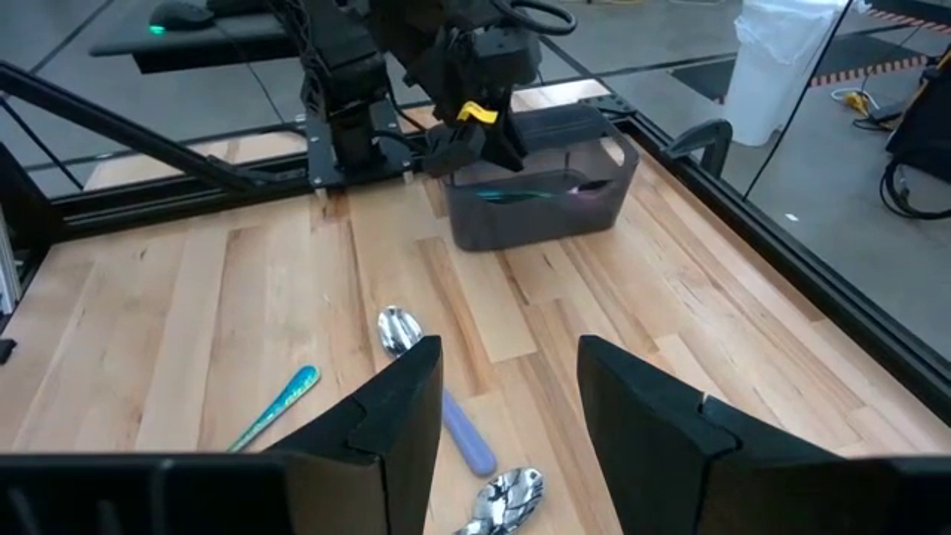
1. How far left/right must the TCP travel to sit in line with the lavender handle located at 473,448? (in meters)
0.010 meters to the left.
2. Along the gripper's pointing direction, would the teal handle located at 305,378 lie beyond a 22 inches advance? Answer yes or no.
No.
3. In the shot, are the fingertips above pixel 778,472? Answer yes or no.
Yes.
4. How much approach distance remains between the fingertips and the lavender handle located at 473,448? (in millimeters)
Looks like 179 millimeters.
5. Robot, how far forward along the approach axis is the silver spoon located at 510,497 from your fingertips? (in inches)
About 5.4 inches.
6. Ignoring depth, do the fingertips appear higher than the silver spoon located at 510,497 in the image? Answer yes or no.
Yes.
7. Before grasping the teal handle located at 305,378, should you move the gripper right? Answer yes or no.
No.
